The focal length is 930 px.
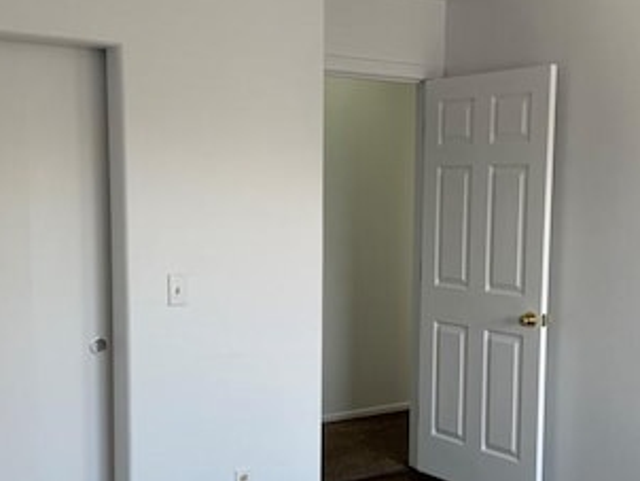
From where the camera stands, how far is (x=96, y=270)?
11.3 ft

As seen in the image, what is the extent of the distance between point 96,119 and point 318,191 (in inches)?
35.9

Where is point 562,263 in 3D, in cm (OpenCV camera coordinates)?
(106, 10, 403)

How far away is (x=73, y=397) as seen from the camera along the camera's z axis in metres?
3.41

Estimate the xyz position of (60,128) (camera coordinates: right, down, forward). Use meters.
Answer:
(-0.91, -0.39, 3.33)

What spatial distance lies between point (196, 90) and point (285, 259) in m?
0.74

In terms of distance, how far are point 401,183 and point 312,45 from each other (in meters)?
2.37

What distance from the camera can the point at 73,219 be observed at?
3.38m

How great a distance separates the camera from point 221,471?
11.8 feet

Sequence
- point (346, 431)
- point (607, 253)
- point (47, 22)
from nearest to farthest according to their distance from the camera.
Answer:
point (47, 22), point (607, 253), point (346, 431)

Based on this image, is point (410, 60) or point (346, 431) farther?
point (346, 431)

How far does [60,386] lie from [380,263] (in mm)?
2905

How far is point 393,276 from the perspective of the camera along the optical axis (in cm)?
599

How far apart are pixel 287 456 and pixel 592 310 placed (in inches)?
56.1

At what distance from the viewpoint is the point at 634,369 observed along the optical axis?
12.2ft

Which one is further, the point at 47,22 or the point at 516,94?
the point at 516,94

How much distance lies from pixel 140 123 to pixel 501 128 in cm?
166

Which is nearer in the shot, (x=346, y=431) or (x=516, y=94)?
(x=516, y=94)

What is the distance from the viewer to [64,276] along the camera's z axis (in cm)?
337

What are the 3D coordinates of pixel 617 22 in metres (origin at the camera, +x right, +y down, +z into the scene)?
(1.20, -0.88, 3.76)

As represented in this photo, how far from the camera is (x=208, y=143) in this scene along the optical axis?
347 centimetres

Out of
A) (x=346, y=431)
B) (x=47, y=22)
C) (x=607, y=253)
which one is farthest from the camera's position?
(x=346, y=431)

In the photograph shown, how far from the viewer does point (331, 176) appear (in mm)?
5762
